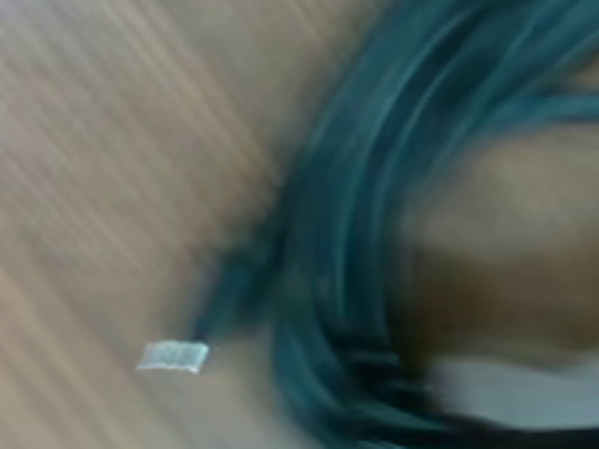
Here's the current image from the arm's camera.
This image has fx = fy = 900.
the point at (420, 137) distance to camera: 0.14 meters
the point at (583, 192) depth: 0.14 meters
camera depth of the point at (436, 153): 0.14 meters
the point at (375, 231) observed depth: 0.14 meters
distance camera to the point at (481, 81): 0.13 meters
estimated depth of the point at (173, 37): 0.14 meters
